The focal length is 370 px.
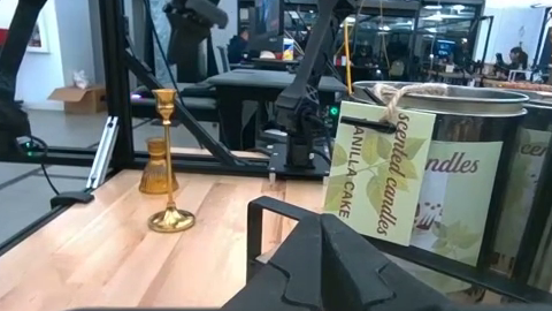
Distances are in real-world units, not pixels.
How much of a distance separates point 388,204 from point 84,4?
19.620 feet

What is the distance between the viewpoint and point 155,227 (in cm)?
53.2

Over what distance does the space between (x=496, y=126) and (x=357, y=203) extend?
59 millimetres

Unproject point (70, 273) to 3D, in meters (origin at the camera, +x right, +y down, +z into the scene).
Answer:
(-0.232, 0.134, 0.421)

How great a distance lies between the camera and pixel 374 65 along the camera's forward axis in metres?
5.133

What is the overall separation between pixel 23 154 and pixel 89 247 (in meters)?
0.433

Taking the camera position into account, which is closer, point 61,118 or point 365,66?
point 61,118

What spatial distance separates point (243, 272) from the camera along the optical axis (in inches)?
17.26

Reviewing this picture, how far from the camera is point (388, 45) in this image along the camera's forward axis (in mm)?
5059

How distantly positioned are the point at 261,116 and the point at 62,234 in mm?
845

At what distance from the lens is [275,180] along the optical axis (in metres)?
0.745

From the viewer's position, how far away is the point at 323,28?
0.721 metres

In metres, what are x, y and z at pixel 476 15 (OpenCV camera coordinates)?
(2.629, -1.826, 4.834)

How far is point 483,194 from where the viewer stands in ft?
0.475

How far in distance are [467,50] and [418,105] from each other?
556.9cm

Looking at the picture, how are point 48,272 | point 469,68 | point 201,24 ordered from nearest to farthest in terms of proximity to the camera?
point 48,272 < point 201,24 < point 469,68

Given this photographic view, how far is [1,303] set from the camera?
36.8cm

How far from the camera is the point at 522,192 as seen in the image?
0.501ft

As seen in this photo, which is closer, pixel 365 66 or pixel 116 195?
pixel 116 195

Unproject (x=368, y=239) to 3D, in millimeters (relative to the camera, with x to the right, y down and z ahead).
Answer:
(38, 34, 149)

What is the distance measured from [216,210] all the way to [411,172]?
494mm

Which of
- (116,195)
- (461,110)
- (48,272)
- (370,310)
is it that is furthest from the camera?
(116,195)

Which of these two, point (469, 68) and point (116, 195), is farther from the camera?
point (469, 68)
